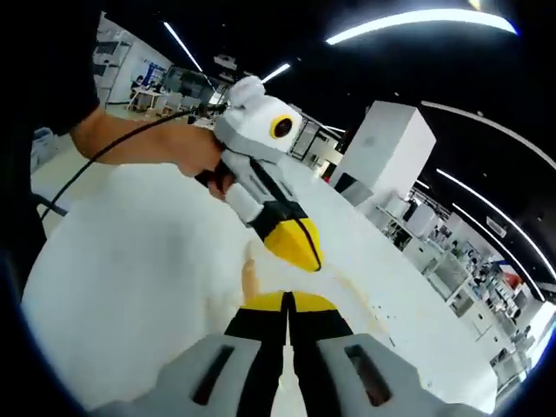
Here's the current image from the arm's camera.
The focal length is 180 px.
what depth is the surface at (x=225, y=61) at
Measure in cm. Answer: 436 centimetres
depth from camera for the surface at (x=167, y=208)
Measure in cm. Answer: 28 centimetres
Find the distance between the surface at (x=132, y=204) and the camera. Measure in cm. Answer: 23 centimetres
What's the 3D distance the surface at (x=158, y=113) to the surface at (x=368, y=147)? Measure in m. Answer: 5.38 metres
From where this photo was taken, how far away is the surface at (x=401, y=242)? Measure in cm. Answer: 400 centimetres
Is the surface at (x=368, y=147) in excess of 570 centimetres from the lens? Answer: No
